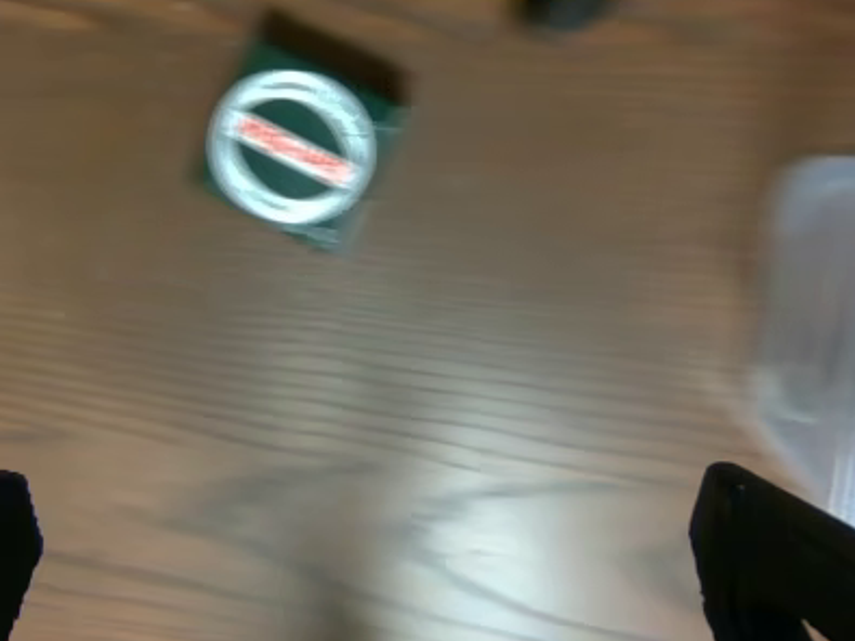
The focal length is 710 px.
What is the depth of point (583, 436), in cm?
29.7
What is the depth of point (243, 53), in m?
0.280
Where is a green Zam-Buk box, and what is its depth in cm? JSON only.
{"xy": [310, 109], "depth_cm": 25.3}
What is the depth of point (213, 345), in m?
0.307
